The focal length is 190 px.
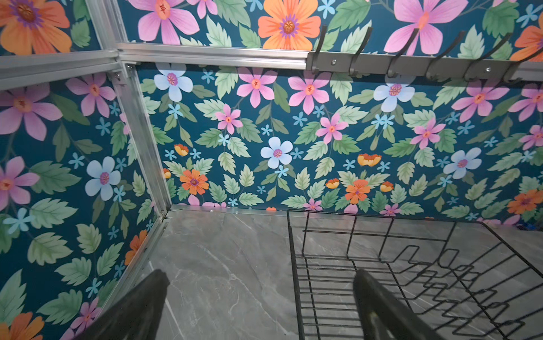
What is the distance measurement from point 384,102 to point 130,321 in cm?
53.8

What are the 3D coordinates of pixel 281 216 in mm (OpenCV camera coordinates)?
(57, 129, 580)

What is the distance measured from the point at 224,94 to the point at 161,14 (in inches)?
6.91

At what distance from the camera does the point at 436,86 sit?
42.1 cm

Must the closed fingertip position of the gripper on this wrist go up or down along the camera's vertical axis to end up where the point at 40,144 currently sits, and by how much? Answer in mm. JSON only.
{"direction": "up", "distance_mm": 89}

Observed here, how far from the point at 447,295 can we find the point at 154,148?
772 millimetres

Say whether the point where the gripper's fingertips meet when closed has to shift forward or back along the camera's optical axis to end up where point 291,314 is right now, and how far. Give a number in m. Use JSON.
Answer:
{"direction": "forward", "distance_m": 0.278}

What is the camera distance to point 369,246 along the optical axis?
0.508m

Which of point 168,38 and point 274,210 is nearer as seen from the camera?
point 168,38

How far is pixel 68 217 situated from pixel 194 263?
0.814 feet

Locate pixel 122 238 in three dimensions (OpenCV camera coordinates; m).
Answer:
(-0.337, 0.151, 0.458)

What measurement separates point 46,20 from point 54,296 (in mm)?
413

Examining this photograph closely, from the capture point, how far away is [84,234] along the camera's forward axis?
0.364 m

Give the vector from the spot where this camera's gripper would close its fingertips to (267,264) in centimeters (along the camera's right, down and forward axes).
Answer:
(1.2, 15.7, 35.8)

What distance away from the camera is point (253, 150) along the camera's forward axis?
512 mm

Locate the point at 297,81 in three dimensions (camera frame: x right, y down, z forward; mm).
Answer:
(78, -187, 425)

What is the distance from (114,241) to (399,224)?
0.770 meters

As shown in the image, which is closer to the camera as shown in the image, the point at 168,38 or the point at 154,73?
the point at 168,38

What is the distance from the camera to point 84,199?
36.3cm

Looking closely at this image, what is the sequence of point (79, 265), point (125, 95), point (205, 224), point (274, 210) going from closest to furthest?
point (79, 265), point (125, 95), point (205, 224), point (274, 210)

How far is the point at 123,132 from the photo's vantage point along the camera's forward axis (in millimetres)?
451

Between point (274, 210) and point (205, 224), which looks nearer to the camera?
point (205, 224)

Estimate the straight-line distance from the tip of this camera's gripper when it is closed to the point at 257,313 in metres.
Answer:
0.346

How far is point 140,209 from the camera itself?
521mm

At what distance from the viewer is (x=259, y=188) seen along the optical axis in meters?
0.573

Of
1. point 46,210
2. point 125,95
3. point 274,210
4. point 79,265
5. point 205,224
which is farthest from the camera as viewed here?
point 274,210

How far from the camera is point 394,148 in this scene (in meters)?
0.496
